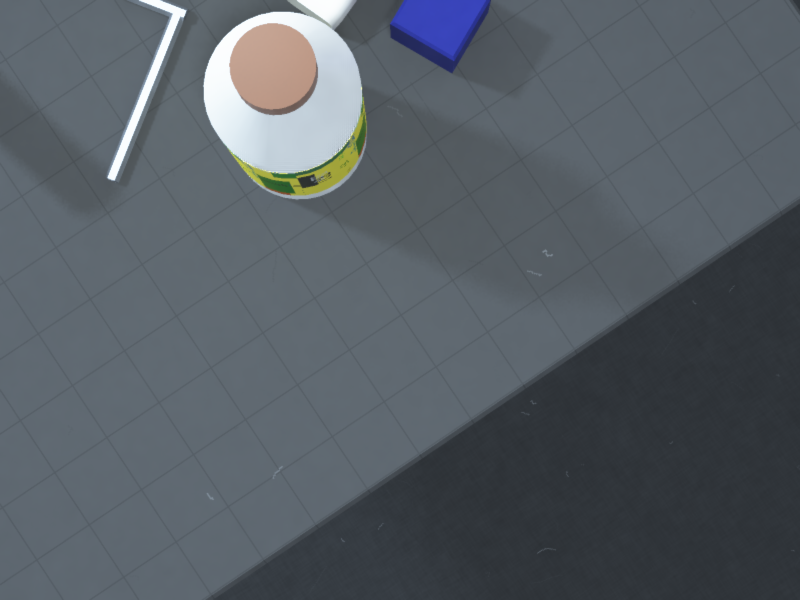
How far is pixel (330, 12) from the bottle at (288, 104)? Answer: 5.9 inches
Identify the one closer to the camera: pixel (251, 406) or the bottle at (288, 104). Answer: The bottle at (288, 104)
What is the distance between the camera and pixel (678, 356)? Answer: 57.1 inches
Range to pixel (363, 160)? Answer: 28.8 inches
